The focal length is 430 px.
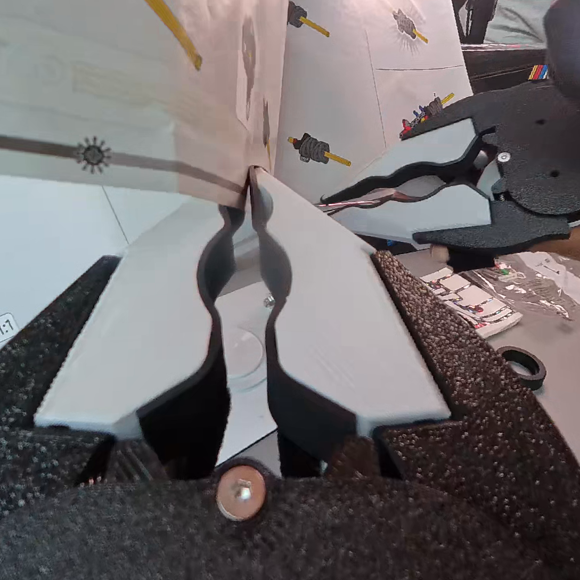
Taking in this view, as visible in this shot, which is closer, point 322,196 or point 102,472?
point 102,472

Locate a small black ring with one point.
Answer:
(521, 367)

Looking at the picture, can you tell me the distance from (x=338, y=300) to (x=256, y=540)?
0.143 ft

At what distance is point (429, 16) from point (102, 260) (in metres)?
0.398

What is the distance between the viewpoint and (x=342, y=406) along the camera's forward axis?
71 millimetres

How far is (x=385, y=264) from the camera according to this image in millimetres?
96

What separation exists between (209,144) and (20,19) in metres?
0.046

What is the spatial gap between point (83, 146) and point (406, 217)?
20.5 cm

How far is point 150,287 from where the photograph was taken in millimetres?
87

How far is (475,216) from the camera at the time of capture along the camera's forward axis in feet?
0.754

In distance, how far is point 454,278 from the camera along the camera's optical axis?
1.782ft

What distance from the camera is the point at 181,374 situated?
72 millimetres

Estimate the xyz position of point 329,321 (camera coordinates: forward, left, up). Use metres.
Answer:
(0.083, -0.007, -0.005)

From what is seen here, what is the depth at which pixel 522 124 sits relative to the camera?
22.2cm

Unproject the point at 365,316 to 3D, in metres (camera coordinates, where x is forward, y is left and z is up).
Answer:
(0.084, -0.014, -0.004)

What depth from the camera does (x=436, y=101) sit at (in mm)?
372
